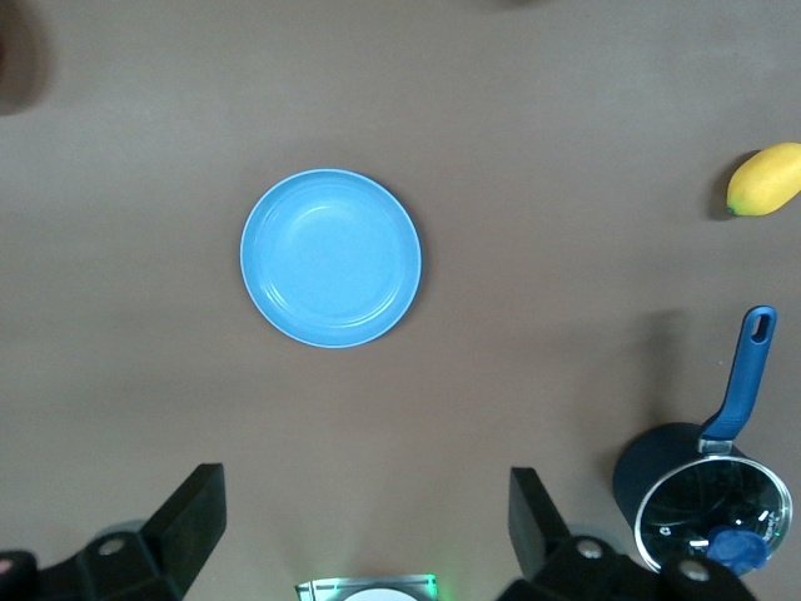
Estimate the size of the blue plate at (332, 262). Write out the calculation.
Real size: about 20.1 cm
Edge pixels: (240, 258), (421, 258)
Apparent size = 421 - 240 = 181 px
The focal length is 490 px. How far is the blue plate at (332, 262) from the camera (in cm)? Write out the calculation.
Distance from the camera = focal length * real size / apparent size = 490 * 20.1 / 181 = 54.4 cm
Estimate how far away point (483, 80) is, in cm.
50.3
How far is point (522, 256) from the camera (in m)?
0.55
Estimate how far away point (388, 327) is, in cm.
55.5
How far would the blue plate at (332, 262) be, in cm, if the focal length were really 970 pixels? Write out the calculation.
Distance from the camera = focal length * real size / apparent size = 970 * 20.1 / 181 = 107.7 cm
